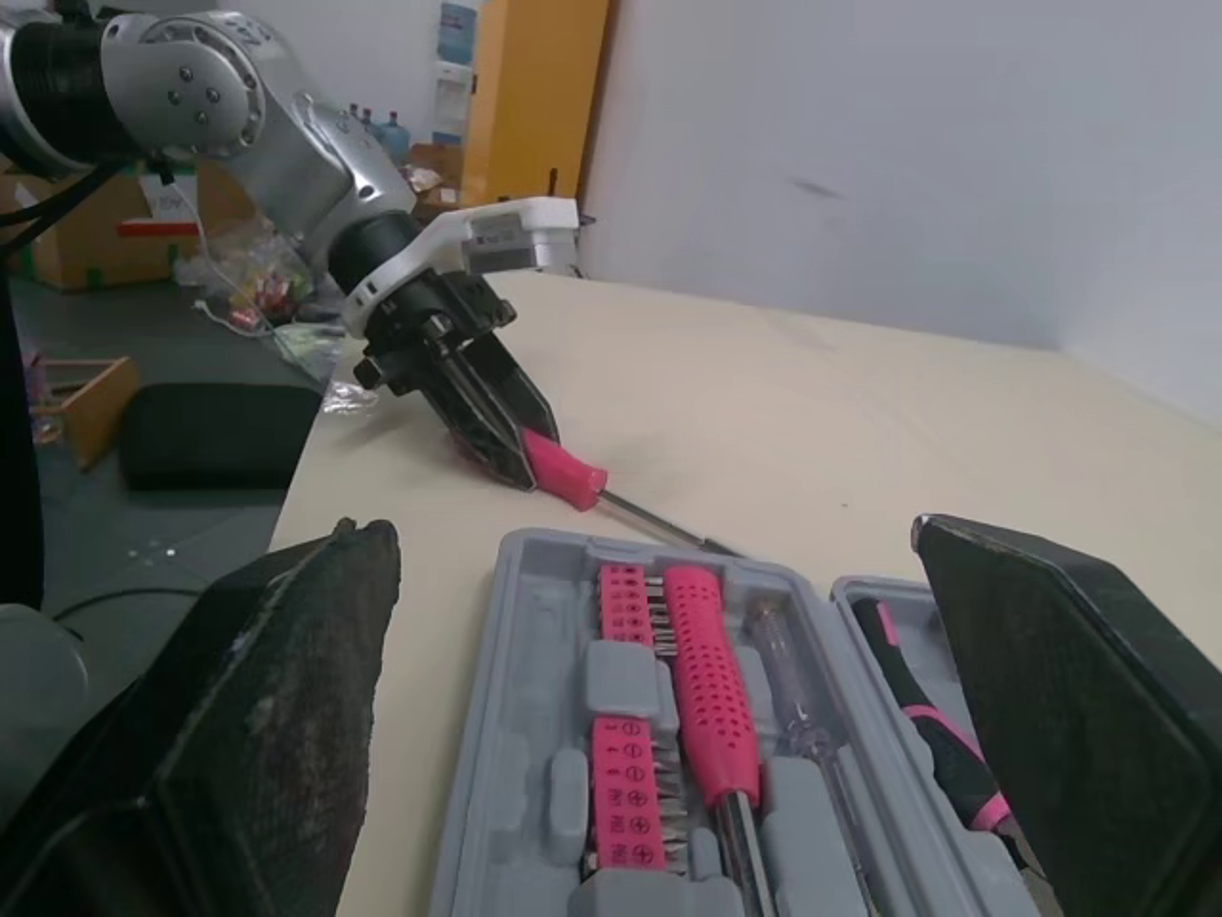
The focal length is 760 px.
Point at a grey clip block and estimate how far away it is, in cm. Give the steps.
Pixel: (569, 765)
Endpoints: (568, 749), (568, 864)
Size in the image = 864 - 749 = 115 px
Physical size ≈ 3.0 cm
Depth = focal length · physical size / size in the image = 760 · 3.0 / 115 = 19.8 cm
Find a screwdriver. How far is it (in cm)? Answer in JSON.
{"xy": [562, 472], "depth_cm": 34.7}
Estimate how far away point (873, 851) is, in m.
0.194
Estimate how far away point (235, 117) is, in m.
0.304
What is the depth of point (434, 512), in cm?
31.9
